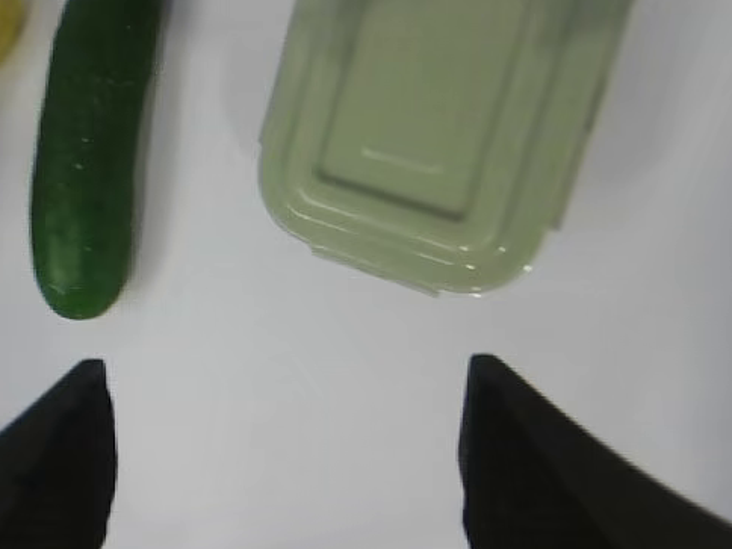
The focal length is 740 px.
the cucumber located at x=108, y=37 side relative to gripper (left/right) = left
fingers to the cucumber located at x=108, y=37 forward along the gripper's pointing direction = 22.3 centimeters
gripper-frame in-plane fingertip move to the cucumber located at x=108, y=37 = left: 6.9 centimeters / up: 2.6 centimeters
